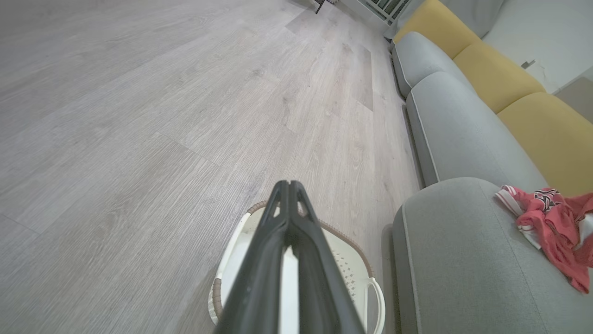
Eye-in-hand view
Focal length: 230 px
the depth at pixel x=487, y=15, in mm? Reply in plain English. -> Roughly 2695mm from the viewpoint.
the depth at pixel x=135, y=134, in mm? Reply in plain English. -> Roughly 554mm from the viewpoint.
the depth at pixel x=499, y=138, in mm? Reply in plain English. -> Roughly 994mm from the viewpoint.
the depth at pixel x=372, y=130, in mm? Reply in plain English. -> Roughly 1229mm from the viewpoint.
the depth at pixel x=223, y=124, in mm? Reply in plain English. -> Roughly 718mm from the viewpoint.
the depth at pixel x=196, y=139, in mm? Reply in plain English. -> Roughly 633mm from the viewpoint.
